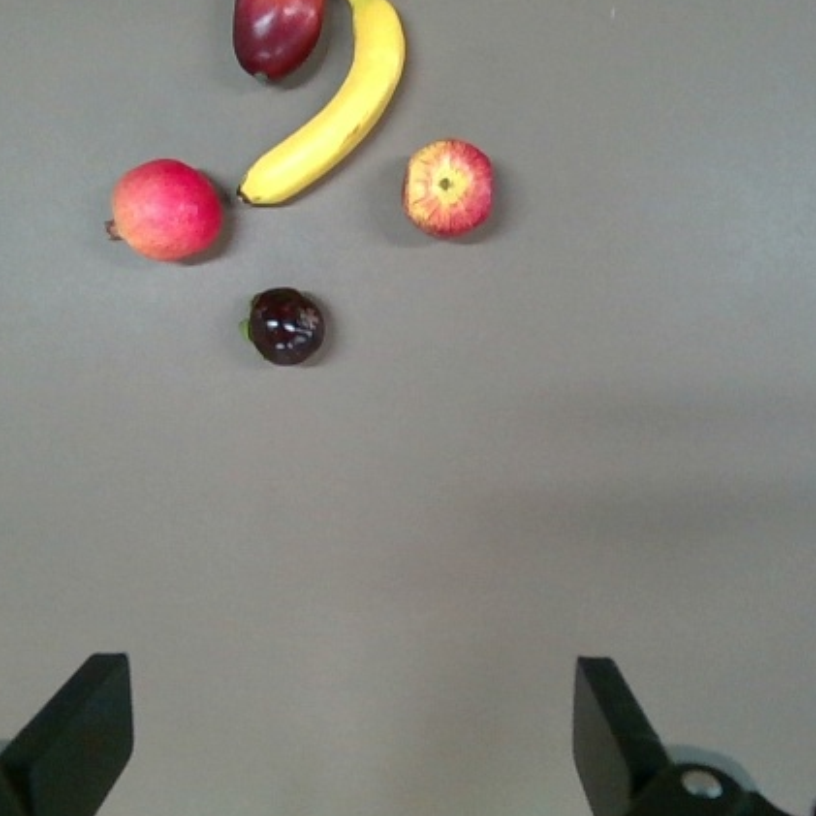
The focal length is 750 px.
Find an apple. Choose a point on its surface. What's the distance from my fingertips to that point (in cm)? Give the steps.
Where the fingertips would meet: at (352, 695), depth ~ 16.4 cm
Apple: at (446, 188), depth ~ 54.2 cm
Ahead = object depth - fingertip depth = 54.2 - 16.4 = 37.8 cm
Right of the fingertips ~ 4.4 cm
Down from the fingertips ~ -22.3 cm
Straight-line distance = sqrt(ahead**2 + right**2 + down**2) = sqrt(37.8**2 + 4.4**2 + (-22.3)**2) = 44.1 cm
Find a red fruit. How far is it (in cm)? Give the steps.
Location: (167, 208)
Edge pixels: (116, 185), (216, 235)
Size in the image = sqrt((216 - 116)**2 + (235 - 185)**2) = 112 px
Actual size ~ 8.0 cm
Distance = focal length * actual size / size in the image = 750 * 8.0 / 112 = 53.6 cm
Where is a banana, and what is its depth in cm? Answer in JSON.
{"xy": [291, 165], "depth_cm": 56.8}
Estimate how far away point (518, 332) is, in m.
0.61
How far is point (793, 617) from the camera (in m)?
0.64
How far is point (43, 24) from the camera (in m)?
0.59
